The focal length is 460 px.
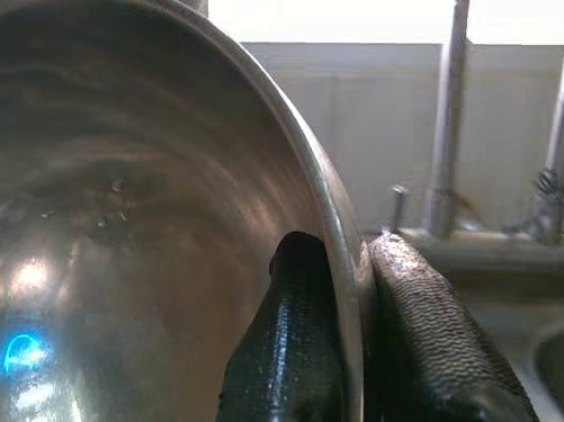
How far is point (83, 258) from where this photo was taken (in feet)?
0.470

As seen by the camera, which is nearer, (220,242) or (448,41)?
(220,242)

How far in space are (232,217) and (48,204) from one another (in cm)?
6.1

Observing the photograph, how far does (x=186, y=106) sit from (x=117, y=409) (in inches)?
3.48

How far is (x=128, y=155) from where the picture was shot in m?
0.135

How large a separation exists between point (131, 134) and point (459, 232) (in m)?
0.300

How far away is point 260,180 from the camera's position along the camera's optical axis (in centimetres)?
11.5

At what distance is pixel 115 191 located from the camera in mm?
139

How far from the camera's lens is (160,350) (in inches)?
5.21

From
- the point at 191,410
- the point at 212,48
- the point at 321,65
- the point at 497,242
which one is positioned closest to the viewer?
the point at 212,48

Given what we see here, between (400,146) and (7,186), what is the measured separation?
359mm

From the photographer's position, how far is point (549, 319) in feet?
1.255

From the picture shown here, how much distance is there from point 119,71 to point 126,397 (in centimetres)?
9.1

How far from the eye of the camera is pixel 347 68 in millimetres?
486

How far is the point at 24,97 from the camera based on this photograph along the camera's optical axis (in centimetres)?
12.7

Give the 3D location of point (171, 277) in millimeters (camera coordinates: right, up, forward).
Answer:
(-32, -19, 134)

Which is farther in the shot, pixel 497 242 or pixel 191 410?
pixel 497 242

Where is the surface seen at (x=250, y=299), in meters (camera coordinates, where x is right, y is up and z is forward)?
(-0.008, -0.024, 0.122)

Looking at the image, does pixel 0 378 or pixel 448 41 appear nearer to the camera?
pixel 0 378

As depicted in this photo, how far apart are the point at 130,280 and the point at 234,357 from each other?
3.32 inches

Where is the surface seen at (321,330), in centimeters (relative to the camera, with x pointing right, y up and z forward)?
(0.6, -1.7, 6.4)

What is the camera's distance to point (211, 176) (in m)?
0.126

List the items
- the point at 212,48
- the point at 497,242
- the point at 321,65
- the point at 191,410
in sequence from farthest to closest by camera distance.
the point at 321,65 → the point at 497,242 → the point at 191,410 → the point at 212,48
